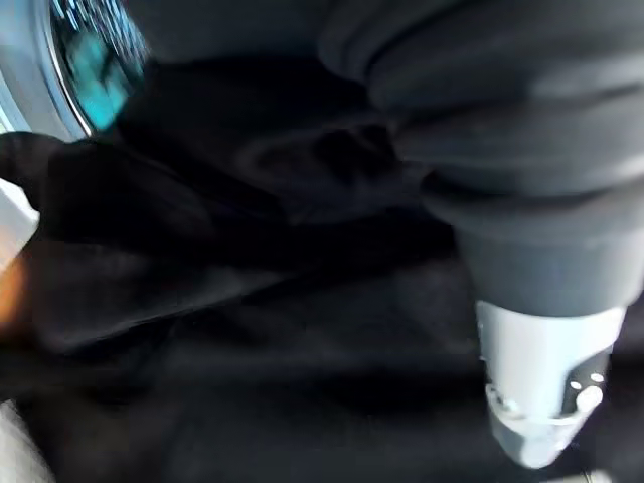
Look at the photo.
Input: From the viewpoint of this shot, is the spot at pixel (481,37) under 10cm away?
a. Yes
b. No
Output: a. Yes
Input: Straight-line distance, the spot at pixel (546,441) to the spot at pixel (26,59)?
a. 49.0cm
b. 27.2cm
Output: a. 49.0cm
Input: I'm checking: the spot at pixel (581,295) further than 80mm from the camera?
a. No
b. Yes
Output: a. No
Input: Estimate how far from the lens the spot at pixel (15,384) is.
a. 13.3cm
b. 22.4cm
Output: a. 13.3cm
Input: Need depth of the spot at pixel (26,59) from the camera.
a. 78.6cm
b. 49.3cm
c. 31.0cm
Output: c. 31.0cm
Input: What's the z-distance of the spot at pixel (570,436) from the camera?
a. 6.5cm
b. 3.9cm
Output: a. 6.5cm
